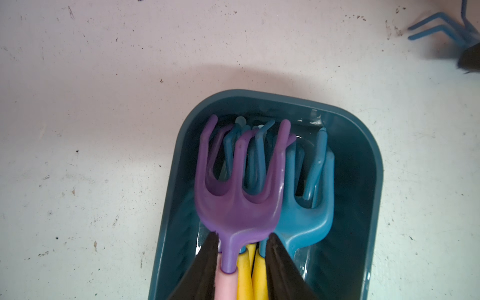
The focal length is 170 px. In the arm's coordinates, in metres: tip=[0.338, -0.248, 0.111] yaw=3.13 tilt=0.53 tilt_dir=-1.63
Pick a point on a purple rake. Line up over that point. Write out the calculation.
Purple rake: at (239, 207)
Going straight down, the gripper lands at: (239, 220)
Offset right in the picture ≈ 0.000 m
Offset up in the picture ≈ 0.008 m
Picture right, in the arm's axes = (cos(yaw), sin(yaw)) = (cos(3.13), sin(3.13)) = (-1.000, 0.012)
Picture up, in the arm's axes = (-sin(yaw), cos(yaw)) = (-0.012, -1.000)
Move = offset right · picture right + offset up · picture up = 0.000 · (-1.000, 0.012) + 0.008 · (-0.012, -1.000) = (0.000, -0.008) m
Target = tip + move = (0.338, -0.248) + (0.000, -0.008) = (0.338, -0.256) m
Length of the move = √(0.000² + (-0.008)²) = 0.008 m
Lined up already (within 0.02 m)? 0.008 < 0.02, so yes
